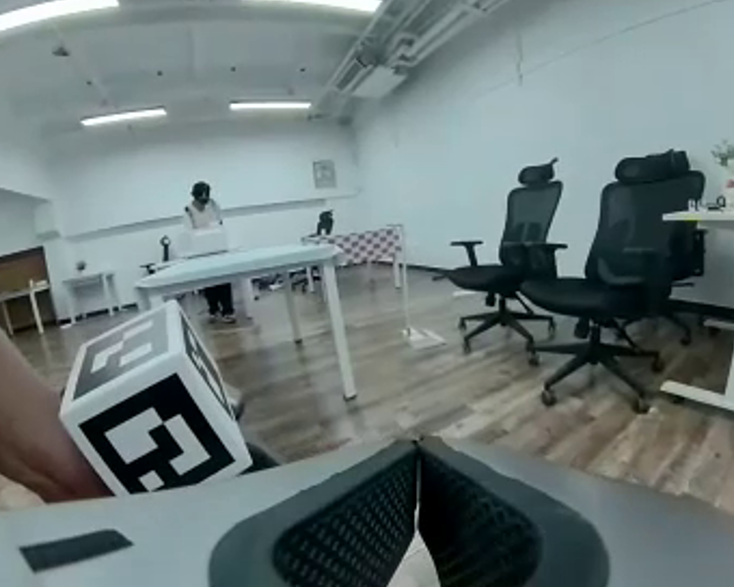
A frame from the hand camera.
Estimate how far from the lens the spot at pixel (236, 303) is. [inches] 150.0 inches
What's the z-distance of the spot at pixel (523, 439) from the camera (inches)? 40.8 inches
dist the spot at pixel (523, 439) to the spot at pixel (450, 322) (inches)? 54.5 inches
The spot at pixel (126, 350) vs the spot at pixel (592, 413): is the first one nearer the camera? Yes
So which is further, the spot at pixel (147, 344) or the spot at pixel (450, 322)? The spot at pixel (450, 322)
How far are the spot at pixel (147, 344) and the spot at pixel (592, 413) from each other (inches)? 55.1 inches
